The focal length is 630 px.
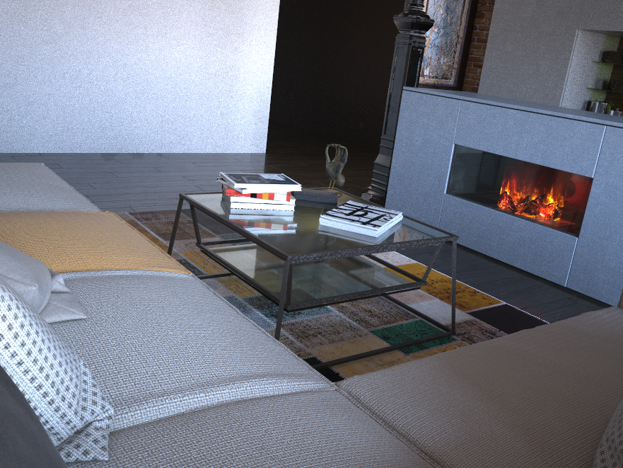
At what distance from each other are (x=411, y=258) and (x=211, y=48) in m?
3.01

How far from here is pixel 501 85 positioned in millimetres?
6071

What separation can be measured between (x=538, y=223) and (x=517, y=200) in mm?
177

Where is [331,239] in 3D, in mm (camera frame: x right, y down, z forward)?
(66, 19, 2077)

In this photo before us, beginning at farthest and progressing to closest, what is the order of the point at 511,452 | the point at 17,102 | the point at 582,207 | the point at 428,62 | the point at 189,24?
1. the point at 428,62
2. the point at 189,24
3. the point at 17,102
4. the point at 582,207
5. the point at 511,452

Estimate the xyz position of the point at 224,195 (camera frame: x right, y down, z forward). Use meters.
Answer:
(-0.34, -0.15, 2.47)

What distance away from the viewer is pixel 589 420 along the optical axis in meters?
1.16

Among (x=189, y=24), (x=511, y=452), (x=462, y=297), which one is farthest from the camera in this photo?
(x=189, y=24)

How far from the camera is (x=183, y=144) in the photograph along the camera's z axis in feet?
18.0

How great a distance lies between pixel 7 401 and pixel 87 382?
0.33 meters

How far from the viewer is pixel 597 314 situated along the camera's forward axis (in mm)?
1808

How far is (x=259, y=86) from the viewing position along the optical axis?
5764mm

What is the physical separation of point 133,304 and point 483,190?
2566 millimetres

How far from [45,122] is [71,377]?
4358 millimetres

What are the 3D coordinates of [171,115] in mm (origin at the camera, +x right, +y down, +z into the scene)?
(-1190, -1009, 5351)

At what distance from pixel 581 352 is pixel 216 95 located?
15.0 ft

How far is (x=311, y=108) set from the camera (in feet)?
25.8

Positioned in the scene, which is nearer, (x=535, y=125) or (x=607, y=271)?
(x=607, y=271)

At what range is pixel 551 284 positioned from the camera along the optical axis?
319 centimetres

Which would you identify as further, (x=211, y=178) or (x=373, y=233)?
(x=211, y=178)

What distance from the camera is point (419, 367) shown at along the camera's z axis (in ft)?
4.46

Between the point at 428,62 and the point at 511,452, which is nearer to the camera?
the point at 511,452

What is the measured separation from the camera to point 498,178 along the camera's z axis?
11.2 ft
